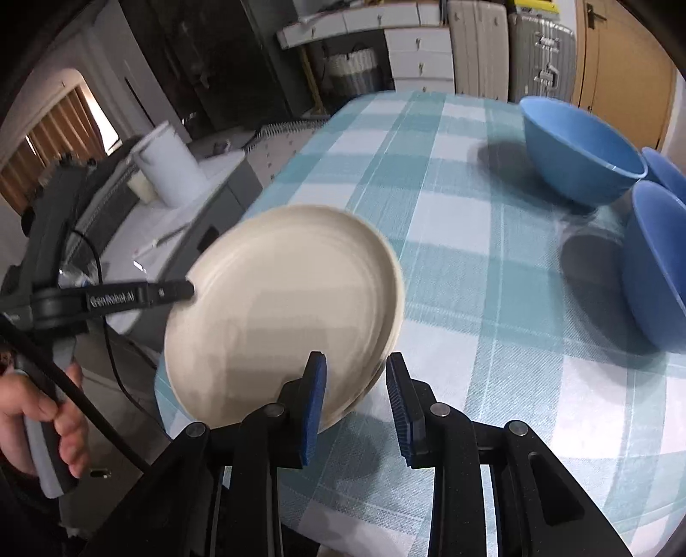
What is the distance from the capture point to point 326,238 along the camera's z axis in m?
0.209

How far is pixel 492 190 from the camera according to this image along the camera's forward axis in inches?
9.30

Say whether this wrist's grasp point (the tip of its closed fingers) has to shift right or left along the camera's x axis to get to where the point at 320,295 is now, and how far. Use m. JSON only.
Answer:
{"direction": "left", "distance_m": 0.027}

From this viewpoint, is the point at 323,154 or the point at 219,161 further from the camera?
the point at 219,161

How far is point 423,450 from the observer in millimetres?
67

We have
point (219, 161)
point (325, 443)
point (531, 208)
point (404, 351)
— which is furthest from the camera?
point (219, 161)

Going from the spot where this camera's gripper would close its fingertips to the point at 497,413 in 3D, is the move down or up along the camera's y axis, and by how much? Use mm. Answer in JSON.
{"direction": "down", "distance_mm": 39}

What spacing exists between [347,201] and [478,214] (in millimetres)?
133

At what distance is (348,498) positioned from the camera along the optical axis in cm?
13.2

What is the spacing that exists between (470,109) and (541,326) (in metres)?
0.401

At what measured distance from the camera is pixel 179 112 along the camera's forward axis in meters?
1.615

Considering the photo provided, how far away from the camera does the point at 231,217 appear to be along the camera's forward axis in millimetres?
615

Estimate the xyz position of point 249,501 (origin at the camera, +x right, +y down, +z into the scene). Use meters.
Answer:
(-0.024, 0.046, 0.042)

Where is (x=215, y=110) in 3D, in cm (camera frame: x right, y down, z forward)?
(-113.6, -151.9, 152.2)

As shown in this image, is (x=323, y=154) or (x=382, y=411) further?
(x=323, y=154)

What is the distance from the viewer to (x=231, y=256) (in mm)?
226

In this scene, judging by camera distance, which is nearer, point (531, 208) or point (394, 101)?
point (531, 208)

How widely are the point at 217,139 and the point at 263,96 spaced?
0.697m

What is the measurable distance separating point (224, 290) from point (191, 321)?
0.041m

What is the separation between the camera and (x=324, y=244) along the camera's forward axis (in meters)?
0.209

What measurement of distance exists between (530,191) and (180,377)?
1.230 ft

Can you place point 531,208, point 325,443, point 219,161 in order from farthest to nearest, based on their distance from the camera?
1. point 219,161
2. point 531,208
3. point 325,443

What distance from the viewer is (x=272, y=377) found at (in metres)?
0.175

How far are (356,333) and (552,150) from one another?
0.234 metres

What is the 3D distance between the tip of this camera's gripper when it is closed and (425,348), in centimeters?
6.4

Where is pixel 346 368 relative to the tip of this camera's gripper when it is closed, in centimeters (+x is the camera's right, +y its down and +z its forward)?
(-0.7, 0.9, 3.3)

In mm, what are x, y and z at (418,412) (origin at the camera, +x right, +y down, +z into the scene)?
(20, 37, 78)
